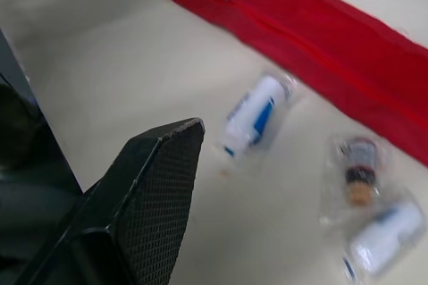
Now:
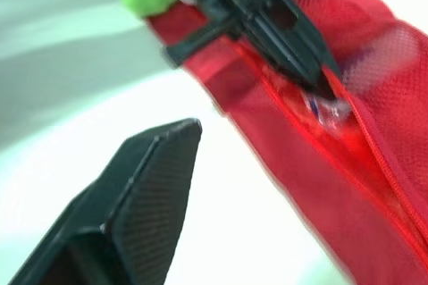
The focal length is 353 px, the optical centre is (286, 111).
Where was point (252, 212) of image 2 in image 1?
[237, 89]
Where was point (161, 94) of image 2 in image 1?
[172, 37]
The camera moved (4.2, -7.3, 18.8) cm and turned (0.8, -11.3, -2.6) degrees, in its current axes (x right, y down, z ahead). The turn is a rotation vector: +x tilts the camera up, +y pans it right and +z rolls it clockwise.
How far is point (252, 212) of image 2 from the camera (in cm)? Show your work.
In image 1: (237, 89)
Lens distortion: small
Corrected for the turn = (237, 89) rotated by (-0.8, 11.3, 2.6) degrees = (308, 93)
Disparity in y = 93 - 212 = -119 px
Pixels from centre = 93 - 111 = -18 px
Depth = (focal length · move down - pixels from centre · move ahead) / disparity = (353 · (-7.3) - (-18) · 18.8) / (-119) = (-2576.9 - (-338.4)) / (-119) = -2238.5 / (-119) = 18.8 cm
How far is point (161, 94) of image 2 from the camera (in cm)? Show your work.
In image 1: (172, 37)
Lens distortion: small
Corrected for the turn = (172, 37) rotated by (-0.8, 11.3, 2.6) degrees = (249, 42)
Disparity in x = 249 - 161 = 88 px
Pixels from centre = 249 - 286 = -37 px
Depth = (focal length · move right - pixels from centre · move ahead) / disparity = (353 · 4.2 - (-37) · 18.8) / 88 = (1482.6 - (-695.6)) / 88 = 2178.2 / 88 = 24.8 cm
